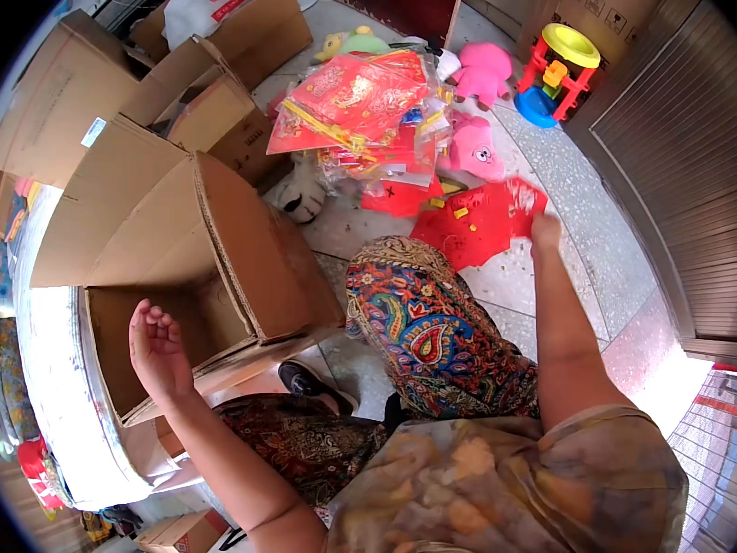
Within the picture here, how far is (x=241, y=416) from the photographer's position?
322 mm

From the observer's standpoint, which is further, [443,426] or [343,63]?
[343,63]

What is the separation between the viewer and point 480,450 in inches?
7.70

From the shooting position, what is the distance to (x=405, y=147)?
50.8 centimetres

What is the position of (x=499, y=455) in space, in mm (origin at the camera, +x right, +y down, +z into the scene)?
(112, 155, 191)

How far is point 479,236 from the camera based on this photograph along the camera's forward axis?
0.65 m

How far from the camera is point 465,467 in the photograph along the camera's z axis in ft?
0.64

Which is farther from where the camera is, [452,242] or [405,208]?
[452,242]

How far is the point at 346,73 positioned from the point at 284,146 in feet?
0.65

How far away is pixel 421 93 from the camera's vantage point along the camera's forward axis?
416 millimetres

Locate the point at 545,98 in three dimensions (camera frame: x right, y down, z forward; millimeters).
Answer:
(560, -595, 654)

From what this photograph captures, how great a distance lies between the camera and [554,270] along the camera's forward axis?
34.5 cm

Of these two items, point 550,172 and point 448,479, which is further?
point 550,172

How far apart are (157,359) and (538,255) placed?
52.6cm

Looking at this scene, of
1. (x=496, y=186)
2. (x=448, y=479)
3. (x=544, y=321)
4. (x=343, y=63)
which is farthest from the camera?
(x=496, y=186)

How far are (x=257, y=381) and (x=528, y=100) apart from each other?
3.945ft

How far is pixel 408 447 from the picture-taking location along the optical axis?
0.29 metres

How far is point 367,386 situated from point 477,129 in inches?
28.57

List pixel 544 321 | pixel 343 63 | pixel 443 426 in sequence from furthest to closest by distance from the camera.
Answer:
pixel 343 63
pixel 544 321
pixel 443 426

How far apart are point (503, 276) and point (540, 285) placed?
323mm

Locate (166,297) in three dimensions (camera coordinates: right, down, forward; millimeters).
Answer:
(-695, 63, 791)

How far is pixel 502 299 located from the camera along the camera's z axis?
667 millimetres

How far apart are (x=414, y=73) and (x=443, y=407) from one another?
57.2cm
